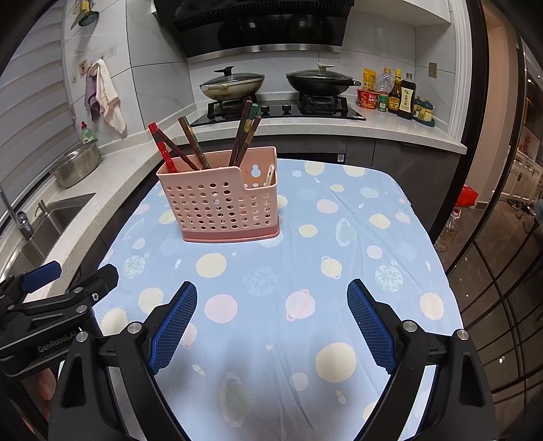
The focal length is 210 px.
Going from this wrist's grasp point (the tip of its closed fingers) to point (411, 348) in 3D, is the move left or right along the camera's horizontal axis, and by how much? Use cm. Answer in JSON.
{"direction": "right", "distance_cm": 5.1}

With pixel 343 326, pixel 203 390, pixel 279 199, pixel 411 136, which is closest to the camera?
pixel 203 390

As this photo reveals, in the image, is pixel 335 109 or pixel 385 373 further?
pixel 335 109

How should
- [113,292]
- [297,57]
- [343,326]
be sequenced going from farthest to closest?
[297,57] → [113,292] → [343,326]

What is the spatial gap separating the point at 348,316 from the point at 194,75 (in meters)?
1.434

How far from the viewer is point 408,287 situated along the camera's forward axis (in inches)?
10.88

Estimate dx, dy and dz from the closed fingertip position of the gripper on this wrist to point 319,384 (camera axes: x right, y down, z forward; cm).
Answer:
(5.3, 14.8, 6.5)

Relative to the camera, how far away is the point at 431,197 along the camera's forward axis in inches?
33.69

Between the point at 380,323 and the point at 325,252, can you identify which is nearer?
the point at 380,323

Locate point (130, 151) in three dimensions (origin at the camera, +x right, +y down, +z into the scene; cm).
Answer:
(-59.5, -32.1, 68.7)

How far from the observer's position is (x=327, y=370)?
206 millimetres

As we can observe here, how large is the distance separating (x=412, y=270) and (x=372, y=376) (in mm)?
193

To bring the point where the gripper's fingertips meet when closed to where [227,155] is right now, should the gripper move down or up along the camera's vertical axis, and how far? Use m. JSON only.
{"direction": "up", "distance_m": 0.155}

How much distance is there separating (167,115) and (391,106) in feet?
3.929

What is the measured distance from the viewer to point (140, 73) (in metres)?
0.563

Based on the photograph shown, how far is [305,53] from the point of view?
2.935 feet

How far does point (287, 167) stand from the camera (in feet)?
1.735

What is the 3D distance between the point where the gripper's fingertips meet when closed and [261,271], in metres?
0.195

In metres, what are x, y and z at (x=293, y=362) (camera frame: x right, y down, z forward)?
(0.025, 0.164, 0.218)

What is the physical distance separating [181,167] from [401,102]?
3.671 ft

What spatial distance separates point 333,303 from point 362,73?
1.320m

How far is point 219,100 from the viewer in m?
0.855

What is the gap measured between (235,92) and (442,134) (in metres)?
1.017

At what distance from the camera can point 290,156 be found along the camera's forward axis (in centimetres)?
78.6

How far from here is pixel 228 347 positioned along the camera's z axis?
23.4 cm

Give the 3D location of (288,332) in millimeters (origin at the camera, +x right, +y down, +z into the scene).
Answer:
(21, 135, 248)

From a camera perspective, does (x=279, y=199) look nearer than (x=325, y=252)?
No
